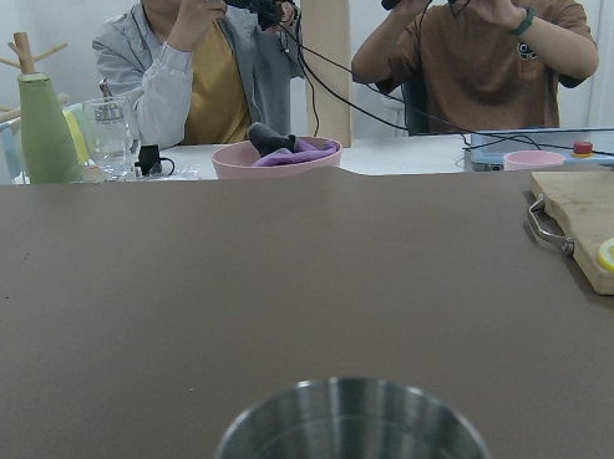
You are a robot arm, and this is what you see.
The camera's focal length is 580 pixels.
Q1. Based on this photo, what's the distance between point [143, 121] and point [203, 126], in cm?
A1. Just about 17.3 centimetres.

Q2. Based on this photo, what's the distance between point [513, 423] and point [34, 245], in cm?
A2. Just about 45.0 centimetres.

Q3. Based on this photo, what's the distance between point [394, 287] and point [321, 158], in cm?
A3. Just about 44.7 centimetres.

